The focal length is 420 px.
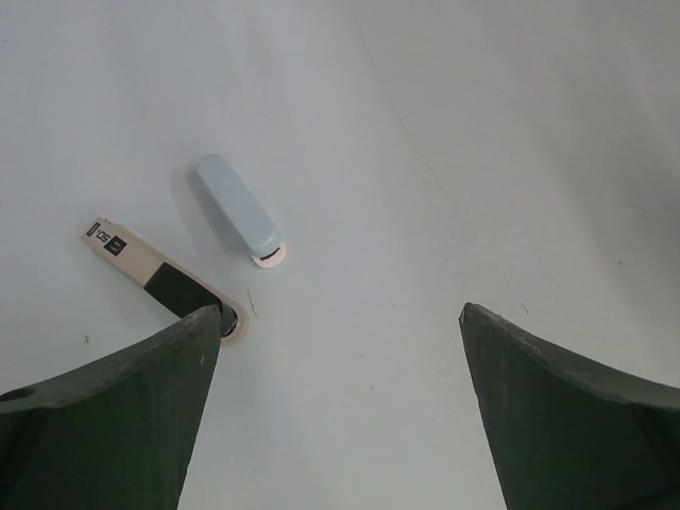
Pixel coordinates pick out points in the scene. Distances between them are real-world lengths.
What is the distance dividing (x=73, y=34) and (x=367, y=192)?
0.35m

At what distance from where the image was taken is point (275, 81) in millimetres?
412

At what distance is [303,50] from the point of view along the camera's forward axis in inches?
16.71

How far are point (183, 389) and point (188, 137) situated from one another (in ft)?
1.10

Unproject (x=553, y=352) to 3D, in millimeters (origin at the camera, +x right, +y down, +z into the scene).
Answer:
(48, 20, 97)

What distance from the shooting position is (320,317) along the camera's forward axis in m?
0.35

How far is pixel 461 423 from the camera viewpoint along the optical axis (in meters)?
0.33

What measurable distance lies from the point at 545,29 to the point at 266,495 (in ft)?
1.76

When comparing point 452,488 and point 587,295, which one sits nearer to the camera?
point 452,488

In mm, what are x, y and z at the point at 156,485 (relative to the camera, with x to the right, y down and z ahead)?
(-46, 51, 97)

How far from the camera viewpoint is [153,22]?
42.4 cm

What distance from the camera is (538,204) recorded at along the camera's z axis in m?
0.39

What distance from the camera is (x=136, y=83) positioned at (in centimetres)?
40.3

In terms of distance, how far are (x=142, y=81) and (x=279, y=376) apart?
32.1 centimetres

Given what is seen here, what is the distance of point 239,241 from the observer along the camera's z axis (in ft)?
1.19

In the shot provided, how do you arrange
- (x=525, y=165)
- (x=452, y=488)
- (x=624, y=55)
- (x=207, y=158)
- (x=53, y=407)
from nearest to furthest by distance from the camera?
1. (x=53, y=407)
2. (x=452, y=488)
3. (x=207, y=158)
4. (x=525, y=165)
5. (x=624, y=55)

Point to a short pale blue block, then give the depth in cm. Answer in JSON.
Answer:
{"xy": [239, 208], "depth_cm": 34.1}

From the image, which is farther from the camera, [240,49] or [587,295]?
[240,49]

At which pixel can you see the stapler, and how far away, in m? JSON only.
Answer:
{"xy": [160, 278], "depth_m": 0.300}
